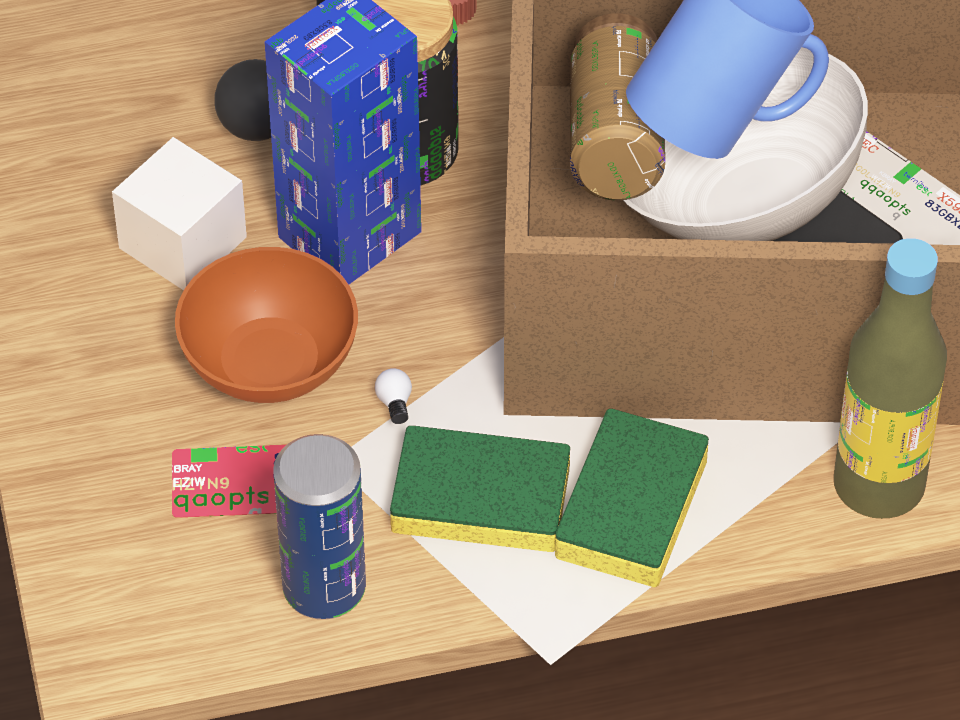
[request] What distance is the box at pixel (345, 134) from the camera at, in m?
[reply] 2.36
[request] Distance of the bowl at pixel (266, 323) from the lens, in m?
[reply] 2.46
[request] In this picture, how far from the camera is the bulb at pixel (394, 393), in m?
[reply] 2.40
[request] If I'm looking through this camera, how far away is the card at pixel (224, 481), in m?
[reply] 2.39
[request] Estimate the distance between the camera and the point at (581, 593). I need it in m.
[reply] 2.33
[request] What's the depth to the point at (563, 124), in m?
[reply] 2.57
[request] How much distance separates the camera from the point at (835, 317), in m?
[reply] 2.33
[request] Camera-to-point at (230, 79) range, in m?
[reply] 2.53
